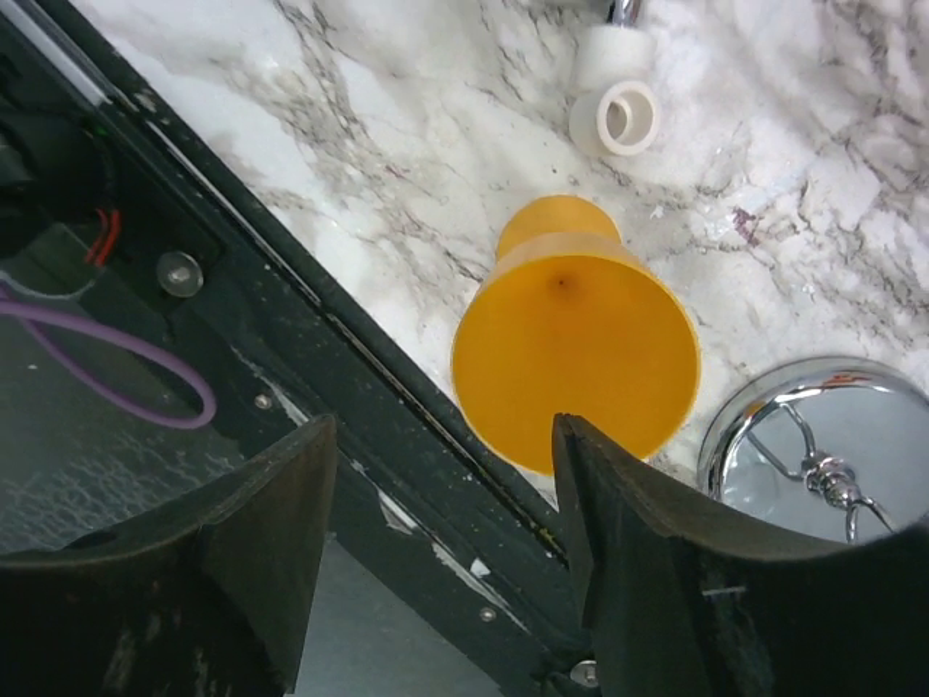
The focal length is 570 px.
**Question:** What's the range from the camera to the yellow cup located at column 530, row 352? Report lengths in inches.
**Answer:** 8.6

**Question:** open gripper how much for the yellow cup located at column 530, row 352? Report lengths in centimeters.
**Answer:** 7.9

